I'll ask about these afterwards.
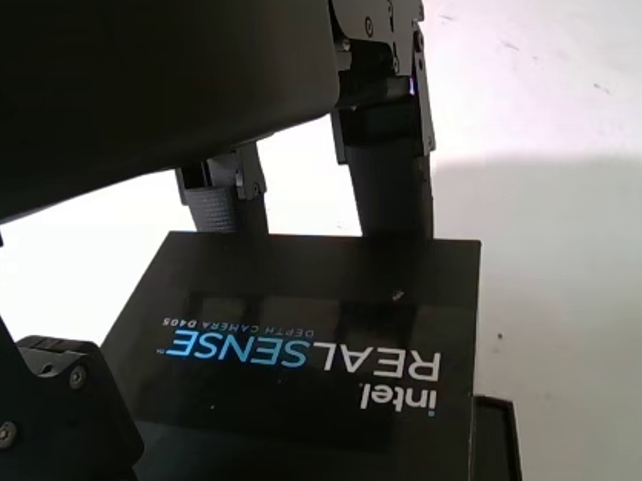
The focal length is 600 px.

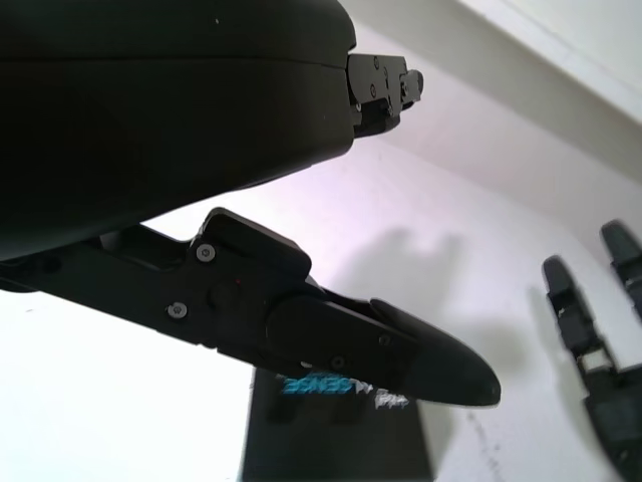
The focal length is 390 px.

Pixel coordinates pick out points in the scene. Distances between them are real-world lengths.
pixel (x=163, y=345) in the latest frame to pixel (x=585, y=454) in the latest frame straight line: 38.0 cm.
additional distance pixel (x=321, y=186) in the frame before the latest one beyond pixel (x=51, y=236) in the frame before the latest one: 4.5 cm.
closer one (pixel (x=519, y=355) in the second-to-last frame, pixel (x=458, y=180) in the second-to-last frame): Pixel (x=519, y=355) in the second-to-last frame.
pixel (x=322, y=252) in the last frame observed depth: 38.9 cm.
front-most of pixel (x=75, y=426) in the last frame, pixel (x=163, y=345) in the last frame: Pixel (x=75, y=426) in the last frame.
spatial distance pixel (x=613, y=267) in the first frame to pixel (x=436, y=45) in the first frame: 21.0 cm.
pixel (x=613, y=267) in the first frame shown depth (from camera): 32.3 cm.
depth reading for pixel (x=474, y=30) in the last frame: 40.9 cm.
